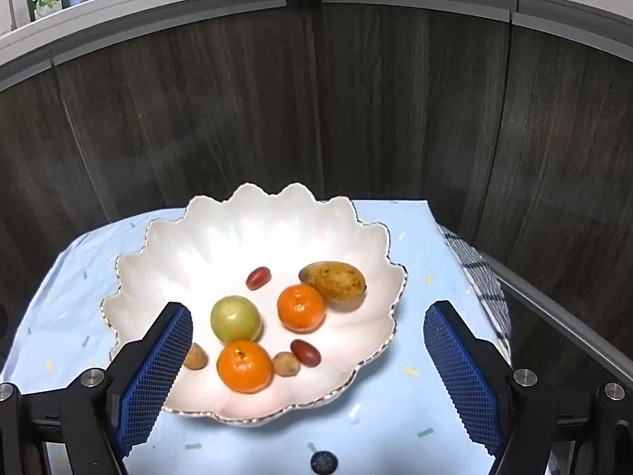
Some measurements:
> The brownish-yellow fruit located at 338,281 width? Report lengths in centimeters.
Maybe 3.7 cm.
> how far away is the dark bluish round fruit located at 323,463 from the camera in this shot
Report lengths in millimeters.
Close to 216 mm.
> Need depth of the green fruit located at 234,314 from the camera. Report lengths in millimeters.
Roughly 299 mm from the viewpoint.
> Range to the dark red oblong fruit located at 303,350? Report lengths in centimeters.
It's about 29.1 cm away.
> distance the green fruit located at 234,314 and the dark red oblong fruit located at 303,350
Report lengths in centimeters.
6.9 cm
